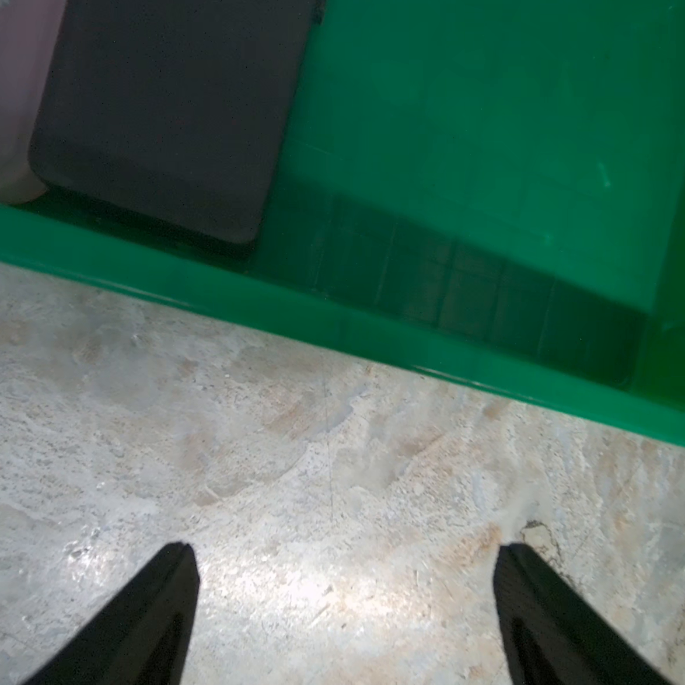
Input: how much sideways and how much vertical for the gripper to target the green storage box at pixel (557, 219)
Report lengths in meters. Digits only. Count left and down as positive.
Output: [-0.098, -0.051]
Input: How far away does the green storage box sit from the point where this was shot? Report lengths in meters. Digits only.
Output: 0.183
